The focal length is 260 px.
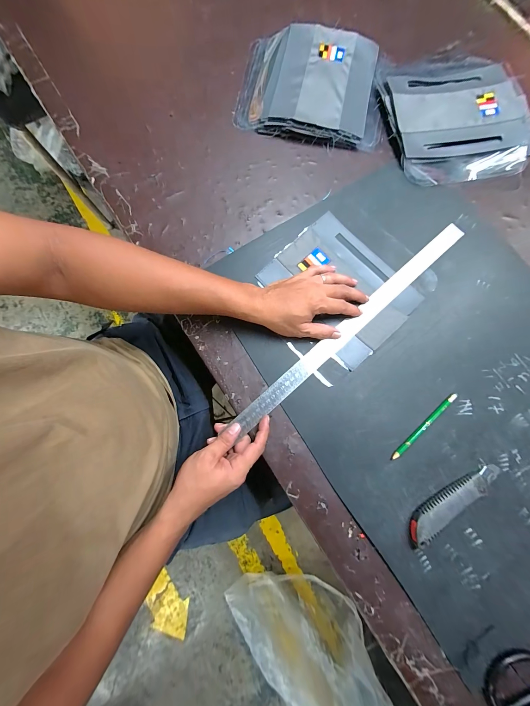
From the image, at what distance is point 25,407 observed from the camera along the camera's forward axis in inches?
8.78

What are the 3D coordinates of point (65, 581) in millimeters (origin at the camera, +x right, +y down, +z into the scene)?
(-175, 201, 227)

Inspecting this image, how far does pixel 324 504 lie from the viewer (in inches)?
14.35

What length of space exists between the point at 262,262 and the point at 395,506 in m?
0.414

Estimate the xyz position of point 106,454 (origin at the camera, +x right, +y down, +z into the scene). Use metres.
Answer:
(-0.166, 0.107, 0.272)

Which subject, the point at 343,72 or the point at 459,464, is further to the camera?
the point at 343,72

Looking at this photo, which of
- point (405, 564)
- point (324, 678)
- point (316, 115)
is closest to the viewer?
point (405, 564)

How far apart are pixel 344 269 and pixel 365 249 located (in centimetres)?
5.6

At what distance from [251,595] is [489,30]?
1739mm

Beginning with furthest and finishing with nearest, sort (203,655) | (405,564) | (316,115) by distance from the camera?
1. (203,655)
2. (316,115)
3. (405,564)

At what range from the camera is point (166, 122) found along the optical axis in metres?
0.493

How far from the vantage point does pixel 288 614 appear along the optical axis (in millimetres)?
960

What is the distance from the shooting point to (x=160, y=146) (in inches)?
19.10

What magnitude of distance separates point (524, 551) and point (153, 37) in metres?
1.475

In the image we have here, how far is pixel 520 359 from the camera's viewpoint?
0.405 m

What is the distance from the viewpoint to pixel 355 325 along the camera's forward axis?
0.413 m

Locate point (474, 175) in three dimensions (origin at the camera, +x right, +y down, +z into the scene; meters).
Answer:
(0.380, -0.322, 0.470)

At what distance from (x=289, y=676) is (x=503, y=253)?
1.346 meters

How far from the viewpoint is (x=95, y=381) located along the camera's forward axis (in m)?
0.293

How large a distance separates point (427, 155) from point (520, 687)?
78.1cm

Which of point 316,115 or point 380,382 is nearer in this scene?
point 380,382

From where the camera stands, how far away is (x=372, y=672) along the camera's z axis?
2.795 ft
